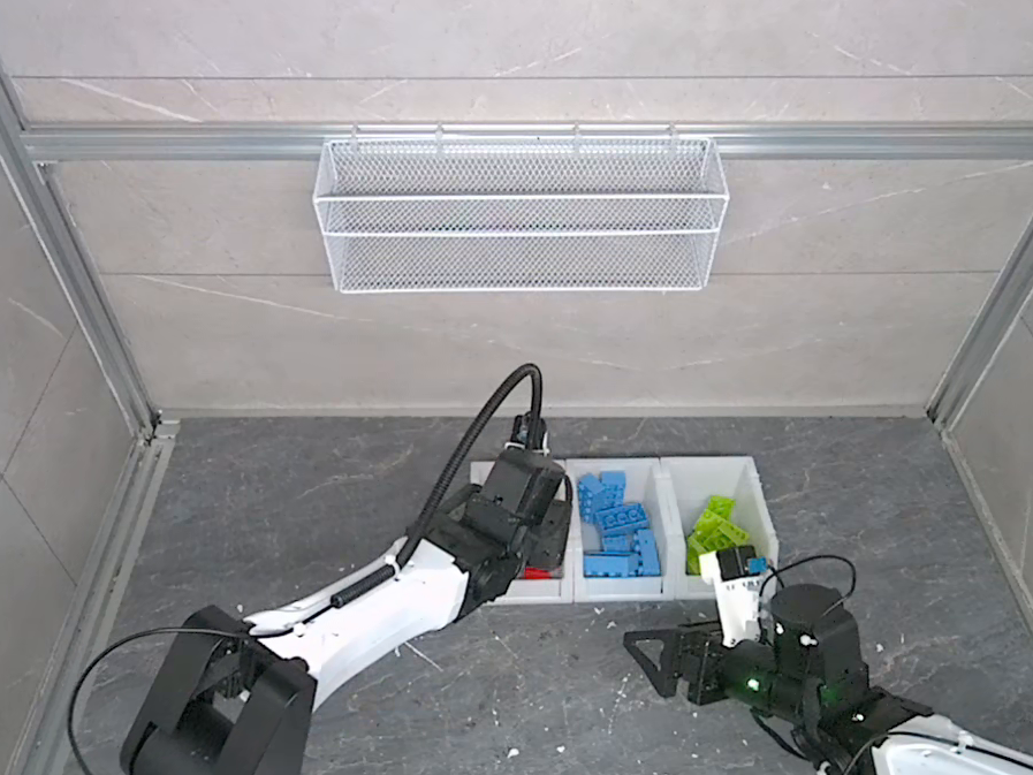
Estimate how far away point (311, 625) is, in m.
0.538
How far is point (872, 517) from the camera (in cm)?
112.1
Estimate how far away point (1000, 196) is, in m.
1.008
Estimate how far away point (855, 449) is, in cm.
119.9
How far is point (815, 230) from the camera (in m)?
1.039
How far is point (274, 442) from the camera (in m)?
1.202
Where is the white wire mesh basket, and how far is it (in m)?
(659, 232), 0.896 m
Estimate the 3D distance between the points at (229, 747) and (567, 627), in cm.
57.4
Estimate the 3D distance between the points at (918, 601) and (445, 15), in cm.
86.2
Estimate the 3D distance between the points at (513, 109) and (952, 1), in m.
0.454
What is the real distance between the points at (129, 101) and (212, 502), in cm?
49.4
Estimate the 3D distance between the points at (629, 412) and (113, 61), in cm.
77.3
